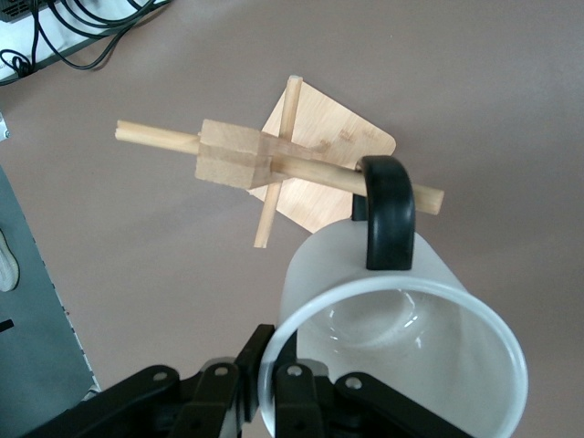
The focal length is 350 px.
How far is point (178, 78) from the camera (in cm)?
48.8
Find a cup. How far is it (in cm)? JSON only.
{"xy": [411, 328], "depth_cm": 19.7}
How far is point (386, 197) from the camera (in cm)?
12.1
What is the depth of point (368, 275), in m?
0.120
